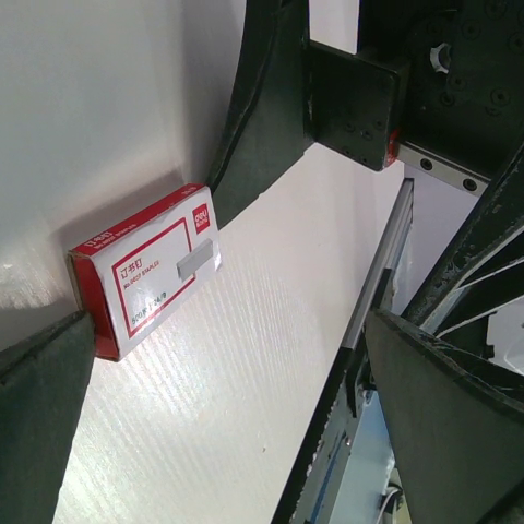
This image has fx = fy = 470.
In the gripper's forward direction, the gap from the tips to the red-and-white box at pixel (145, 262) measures 2.0 cm.
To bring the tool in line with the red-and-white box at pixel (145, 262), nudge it left.
